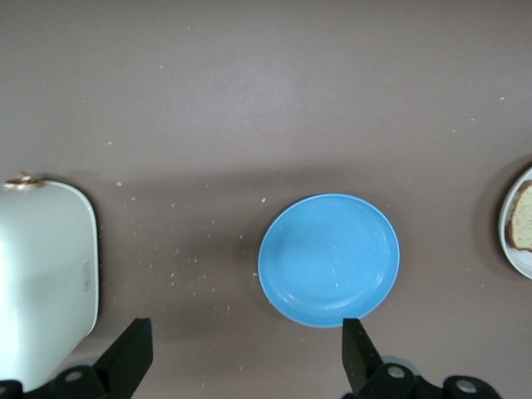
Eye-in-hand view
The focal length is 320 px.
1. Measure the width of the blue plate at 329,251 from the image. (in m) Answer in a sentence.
The true width of the blue plate at 329,251 is 0.20 m.
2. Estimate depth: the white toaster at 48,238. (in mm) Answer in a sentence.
The range from the camera to the white toaster at 48,238 is 340 mm.
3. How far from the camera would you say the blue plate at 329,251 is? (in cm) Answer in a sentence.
In this image, the depth of the blue plate at 329,251 is roughly 46 cm.
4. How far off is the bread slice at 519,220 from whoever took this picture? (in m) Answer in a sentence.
From the viewpoint of this photo, the bread slice at 519,220 is 0.45 m away.
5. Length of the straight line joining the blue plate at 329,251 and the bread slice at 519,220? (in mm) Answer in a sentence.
The Euclidean distance from the blue plate at 329,251 to the bread slice at 519,220 measures 271 mm.
